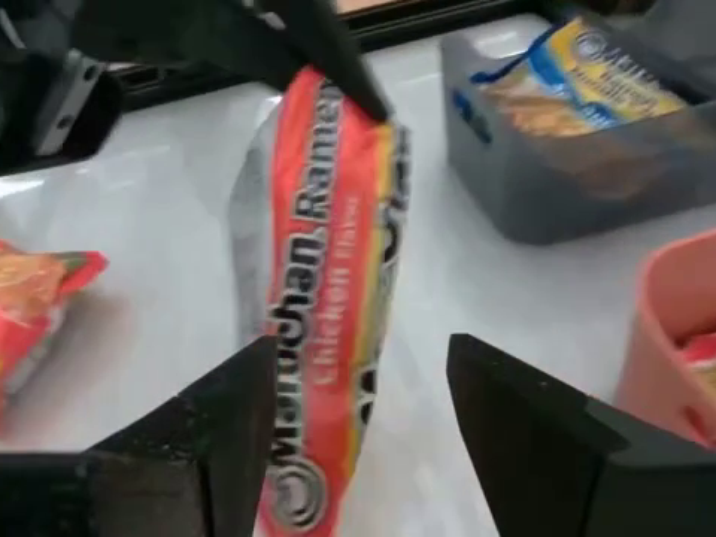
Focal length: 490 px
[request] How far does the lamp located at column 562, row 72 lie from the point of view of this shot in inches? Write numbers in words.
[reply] Not in this picture
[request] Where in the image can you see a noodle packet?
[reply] column 321, row 299
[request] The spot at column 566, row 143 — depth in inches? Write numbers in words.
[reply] Ten inches
